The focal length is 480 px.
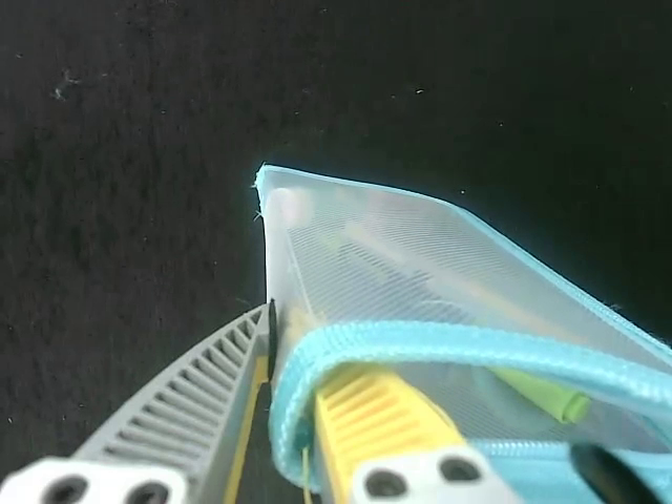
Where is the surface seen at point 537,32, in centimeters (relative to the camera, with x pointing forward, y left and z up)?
(30.4, -13.5, 13.6)

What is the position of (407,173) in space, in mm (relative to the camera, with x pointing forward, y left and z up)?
(303, -53, 46)

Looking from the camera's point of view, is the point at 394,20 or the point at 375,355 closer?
the point at 375,355

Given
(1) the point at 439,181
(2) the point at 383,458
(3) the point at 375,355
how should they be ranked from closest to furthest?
(2) the point at 383,458 < (3) the point at 375,355 < (1) the point at 439,181

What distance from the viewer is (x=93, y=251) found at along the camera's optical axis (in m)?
0.304

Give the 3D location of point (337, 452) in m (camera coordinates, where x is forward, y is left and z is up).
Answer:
(0.080, -0.002, -0.034)

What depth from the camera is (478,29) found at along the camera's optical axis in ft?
1.000

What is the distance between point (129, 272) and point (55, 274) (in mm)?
47

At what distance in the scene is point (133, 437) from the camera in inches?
3.23

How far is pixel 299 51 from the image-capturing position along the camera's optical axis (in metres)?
0.306

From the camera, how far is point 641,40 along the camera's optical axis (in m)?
0.303

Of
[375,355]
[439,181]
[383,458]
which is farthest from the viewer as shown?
[439,181]

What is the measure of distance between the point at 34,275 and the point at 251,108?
174mm

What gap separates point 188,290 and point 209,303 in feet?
0.052

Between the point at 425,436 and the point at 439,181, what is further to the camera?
the point at 439,181

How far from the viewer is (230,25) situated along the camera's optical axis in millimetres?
307

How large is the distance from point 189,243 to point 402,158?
0.478 feet

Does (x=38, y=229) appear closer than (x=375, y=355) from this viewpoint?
No

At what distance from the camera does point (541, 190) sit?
302mm

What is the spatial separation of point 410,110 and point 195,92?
0.137 m

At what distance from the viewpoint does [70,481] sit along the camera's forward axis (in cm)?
7.2

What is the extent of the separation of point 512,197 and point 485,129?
46mm

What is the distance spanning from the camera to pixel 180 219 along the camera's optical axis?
0.304 meters
